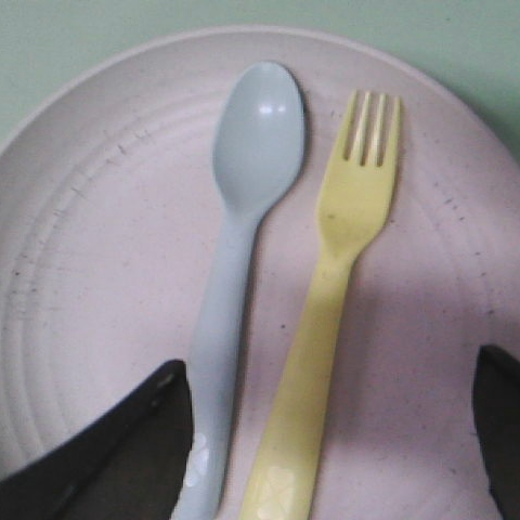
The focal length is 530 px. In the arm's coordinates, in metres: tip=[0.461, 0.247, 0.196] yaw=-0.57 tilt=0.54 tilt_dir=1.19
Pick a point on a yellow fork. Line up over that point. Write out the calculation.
Yellow fork: at (353, 206)
Where the gripper would land: (362, 374)
Gap right in the picture ≈ -0.001 m
Gap up in the picture ≈ 0.059 m
Picture right, in the arm's axes = (cos(yaw), sin(yaw)) = (cos(-0.57), sin(-0.57)) = (0.842, -0.540)
Picture up, in the arm's axes = (-sin(yaw), cos(yaw)) = (0.540, 0.842)
Move = gap right · picture right + gap up · picture up = -0.001 · (0.842, -0.540) + 0.059 · (0.540, 0.842) = (0.031, 0.050) m
New position = tip + move = (0.461, 0.247) + (0.031, 0.050) = (0.492, 0.297) m
Distance to move = √(0.031² + 0.050²) = 0.059 m
Already lined up (within 0.02 m)? 0.059 ≥ 0.02, so no
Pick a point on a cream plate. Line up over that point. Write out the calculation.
Cream plate: at (103, 210)
Where the gripper would land: (362, 374)
Gap right in the picture ≈ -0.092 m
Gap up in the picture ≈ 0.061 m
Picture right, in the arm's axes = (cos(yaw), sin(yaw)) = (cos(-0.57), sin(-0.57)) = (0.842, -0.540)
Picture up, in the arm's axes = (-sin(yaw), cos(yaw)) = (0.540, 0.842)
Move = gap right · picture right + gap up · picture up = -0.092 · (0.842, -0.540) + 0.061 · (0.540, 0.842) = (-0.045, 0.101) m
New position = tip + move = (0.461, 0.247) + (-0.045, 0.101) = (0.416, 0.348) m
Distance to move = √((-0.045)² + 0.101²) = 0.111 m
Already lined up (within 0.02 m)? 0.111 ≥ 0.02, so no
